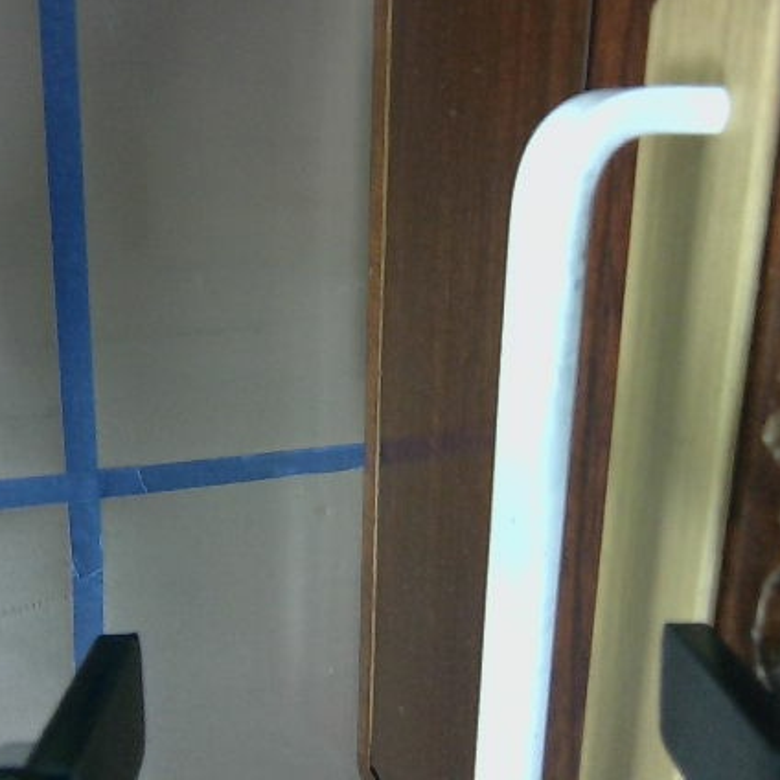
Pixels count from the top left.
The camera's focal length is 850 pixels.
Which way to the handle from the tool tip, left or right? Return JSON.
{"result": "right"}
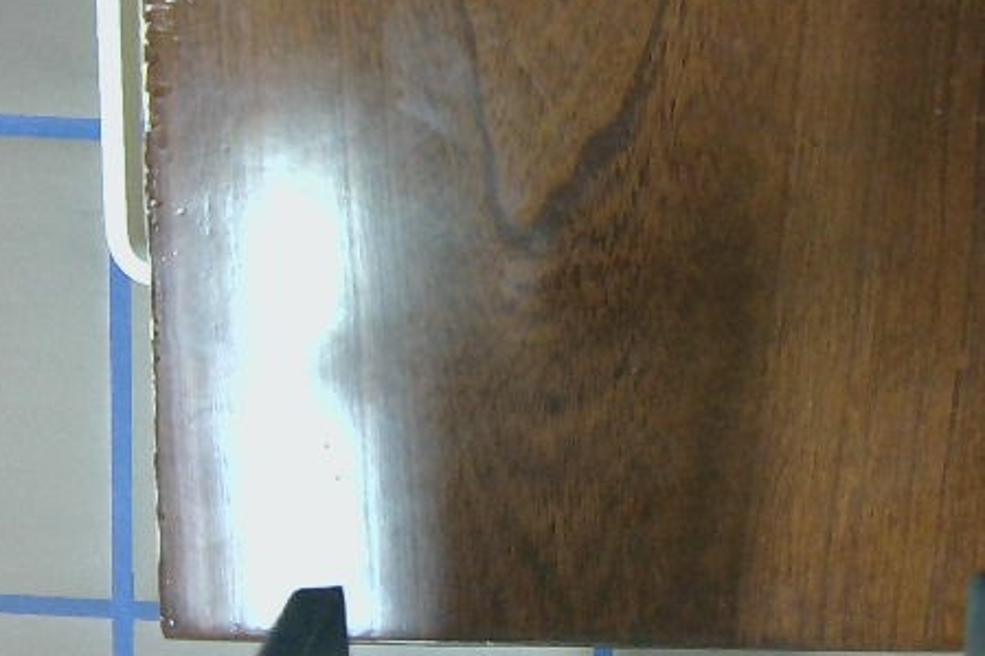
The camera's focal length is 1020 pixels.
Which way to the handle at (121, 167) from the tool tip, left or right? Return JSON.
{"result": "left"}
